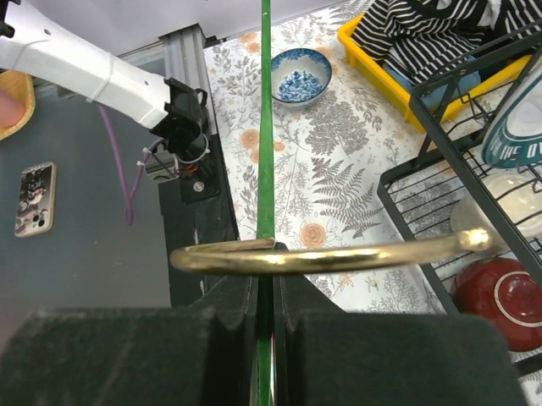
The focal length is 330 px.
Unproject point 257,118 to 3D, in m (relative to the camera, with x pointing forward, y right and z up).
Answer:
(0.621, -0.027, 0.164)

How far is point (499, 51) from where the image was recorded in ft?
0.968

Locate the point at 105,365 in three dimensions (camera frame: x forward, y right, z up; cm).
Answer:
(3.1, -1.6, -1.5)

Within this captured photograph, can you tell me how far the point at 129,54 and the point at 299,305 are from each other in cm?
84.0

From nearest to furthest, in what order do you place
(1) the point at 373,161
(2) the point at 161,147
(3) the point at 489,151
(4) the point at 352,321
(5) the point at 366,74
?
1. (4) the point at 352,321
2. (3) the point at 489,151
3. (1) the point at 373,161
4. (5) the point at 366,74
5. (2) the point at 161,147

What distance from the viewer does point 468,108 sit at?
549 mm

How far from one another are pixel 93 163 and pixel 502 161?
670mm

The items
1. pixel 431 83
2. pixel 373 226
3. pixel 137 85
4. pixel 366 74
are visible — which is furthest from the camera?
pixel 366 74

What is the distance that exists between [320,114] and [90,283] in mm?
499

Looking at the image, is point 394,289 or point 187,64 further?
point 187,64

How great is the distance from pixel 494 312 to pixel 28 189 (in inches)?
31.72

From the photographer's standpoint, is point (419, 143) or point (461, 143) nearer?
point (461, 143)

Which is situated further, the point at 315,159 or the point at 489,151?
the point at 315,159

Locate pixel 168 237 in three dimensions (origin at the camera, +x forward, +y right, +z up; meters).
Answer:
(0.568, -0.176, -0.052)

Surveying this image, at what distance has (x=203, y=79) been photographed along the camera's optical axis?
0.685m

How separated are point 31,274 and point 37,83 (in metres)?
0.469

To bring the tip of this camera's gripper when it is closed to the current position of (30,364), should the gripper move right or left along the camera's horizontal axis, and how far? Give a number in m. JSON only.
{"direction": "left", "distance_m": 0.021}

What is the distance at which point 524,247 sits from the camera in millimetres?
236

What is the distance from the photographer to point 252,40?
2.290ft

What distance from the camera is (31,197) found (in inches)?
25.49

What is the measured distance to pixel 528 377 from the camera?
0.404 meters

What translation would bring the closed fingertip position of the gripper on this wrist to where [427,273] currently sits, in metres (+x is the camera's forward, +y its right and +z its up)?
(0.286, 0.206, -0.069)

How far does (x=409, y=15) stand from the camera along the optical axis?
1.577 ft

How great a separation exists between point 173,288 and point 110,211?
19.9 centimetres

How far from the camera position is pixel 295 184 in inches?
21.96

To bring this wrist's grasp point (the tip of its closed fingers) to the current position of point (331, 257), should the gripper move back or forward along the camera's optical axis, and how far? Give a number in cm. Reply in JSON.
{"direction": "back", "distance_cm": 7.5}

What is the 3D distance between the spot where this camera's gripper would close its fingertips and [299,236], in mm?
379
